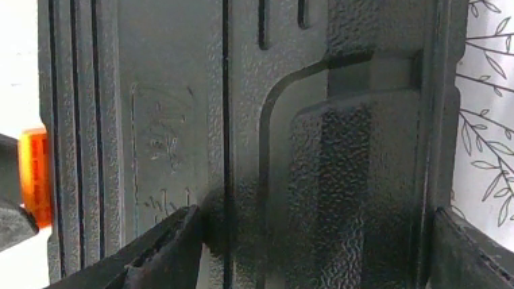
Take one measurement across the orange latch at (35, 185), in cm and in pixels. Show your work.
True span ≈ 3.5 cm
Edge pixels: (33, 130), (37, 223)
Span in pixels = sqrt((37 - 33)^2 + (223 - 130)^2) = 93 px
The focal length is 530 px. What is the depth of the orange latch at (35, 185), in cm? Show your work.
Depth = focal length * true span / span in pixels = 530 * 3.5 / 93 = 19.9 cm
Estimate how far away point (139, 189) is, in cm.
16.4
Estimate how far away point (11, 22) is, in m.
0.327
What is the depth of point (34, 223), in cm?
18.6
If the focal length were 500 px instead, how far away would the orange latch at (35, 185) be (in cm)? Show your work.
Depth = focal length * true span / span in pixels = 500 * 3.5 / 93 = 18.8 cm
